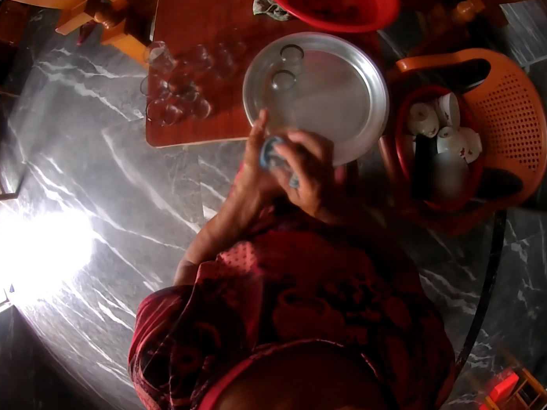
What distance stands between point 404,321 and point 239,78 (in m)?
0.55

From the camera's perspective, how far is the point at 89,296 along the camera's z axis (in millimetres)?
1106

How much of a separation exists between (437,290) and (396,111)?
1076 millimetres

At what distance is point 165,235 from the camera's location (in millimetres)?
1026

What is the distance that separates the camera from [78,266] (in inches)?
42.86

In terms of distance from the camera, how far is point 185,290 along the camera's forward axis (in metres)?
0.28

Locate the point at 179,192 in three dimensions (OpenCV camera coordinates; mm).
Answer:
(-408, -57, 1000)

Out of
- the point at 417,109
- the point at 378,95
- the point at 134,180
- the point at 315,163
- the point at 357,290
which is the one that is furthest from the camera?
the point at 134,180

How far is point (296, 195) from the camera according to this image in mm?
334

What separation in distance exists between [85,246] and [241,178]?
1.29 m

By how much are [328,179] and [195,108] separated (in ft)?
1.16

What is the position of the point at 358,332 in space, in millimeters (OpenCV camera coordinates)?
(84, 122, 200)

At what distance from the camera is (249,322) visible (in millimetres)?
212

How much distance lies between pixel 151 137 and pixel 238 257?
1.249 ft

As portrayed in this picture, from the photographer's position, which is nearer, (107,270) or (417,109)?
(417,109)

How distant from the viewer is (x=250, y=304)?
9.29 inches

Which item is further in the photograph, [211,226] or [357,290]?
[211,226]

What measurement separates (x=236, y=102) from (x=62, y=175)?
134.8 cm

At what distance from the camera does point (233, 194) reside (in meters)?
0.36

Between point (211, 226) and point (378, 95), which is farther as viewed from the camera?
point (378, 95)

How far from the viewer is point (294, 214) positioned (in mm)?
424

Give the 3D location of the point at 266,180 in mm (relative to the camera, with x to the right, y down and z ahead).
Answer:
(-10, -35, 349)

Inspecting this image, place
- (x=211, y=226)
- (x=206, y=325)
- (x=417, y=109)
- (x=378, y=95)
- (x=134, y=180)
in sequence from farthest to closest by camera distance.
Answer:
(x=134, y=180), (x=417, y=109), (x=378, y=95), (x=211, y=226), (x=206, y=325)
